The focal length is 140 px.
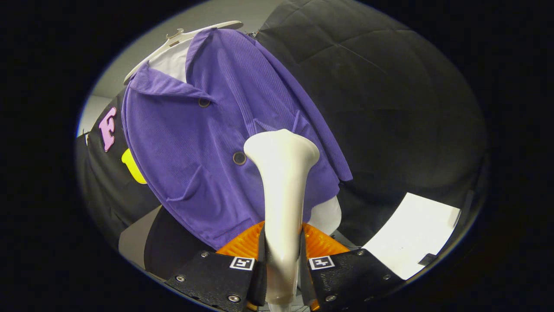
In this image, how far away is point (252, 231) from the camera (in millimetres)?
117

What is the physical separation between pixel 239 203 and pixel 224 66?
0.902 feet

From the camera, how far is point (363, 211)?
0.851 meters

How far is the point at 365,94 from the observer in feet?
1.503

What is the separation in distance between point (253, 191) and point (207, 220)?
0.133m

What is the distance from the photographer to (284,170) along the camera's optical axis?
12.7 centimetres

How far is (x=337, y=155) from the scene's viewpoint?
0.266 meters

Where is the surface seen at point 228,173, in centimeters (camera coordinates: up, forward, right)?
(-2.2, 21.0, -8.3)

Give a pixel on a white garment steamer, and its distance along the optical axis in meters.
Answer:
(281, 182), 0.124 meters

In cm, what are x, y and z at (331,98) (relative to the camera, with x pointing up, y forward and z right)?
(36.8, 61.7, 25.4)

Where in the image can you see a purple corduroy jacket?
(203,143)

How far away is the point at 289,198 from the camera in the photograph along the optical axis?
12.0cm

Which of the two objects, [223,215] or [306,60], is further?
[306,60]

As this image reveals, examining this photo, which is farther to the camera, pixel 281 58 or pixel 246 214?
pixel 281 58

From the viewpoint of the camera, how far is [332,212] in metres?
0.299

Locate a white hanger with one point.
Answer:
(173,41)

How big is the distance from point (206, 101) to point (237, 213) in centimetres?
23.4

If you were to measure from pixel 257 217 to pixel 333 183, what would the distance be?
0.561ft

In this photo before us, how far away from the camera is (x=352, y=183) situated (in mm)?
823

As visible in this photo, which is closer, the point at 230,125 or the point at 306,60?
the point at 230,125
